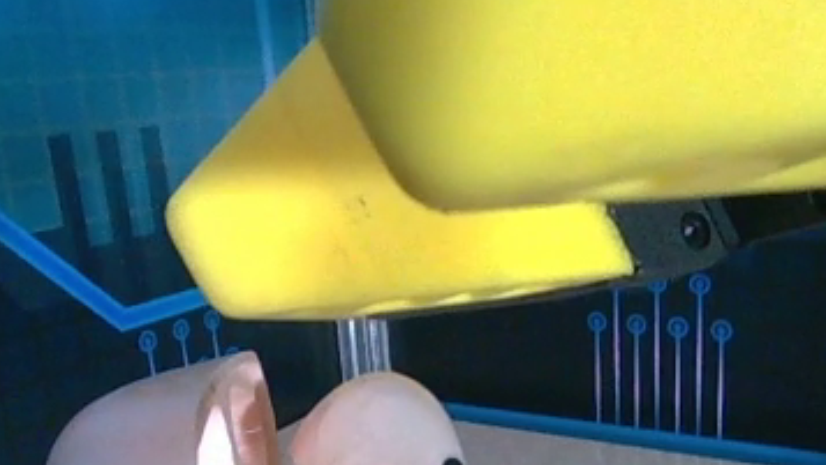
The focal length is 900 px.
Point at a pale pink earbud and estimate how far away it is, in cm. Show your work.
Position in the image: (375, 452)
Endpoints: (292, 453), (461, 453)
Size in pixels = 461 - 292 = 169 px
Actual size: about 1.6 cm
Distance from the camera = focal length * actual size / size in pixels = 900 * 1.6 / 169 = 8.5 cm
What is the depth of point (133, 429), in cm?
7.5
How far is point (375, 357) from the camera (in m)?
0.945
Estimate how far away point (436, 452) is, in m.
0.083
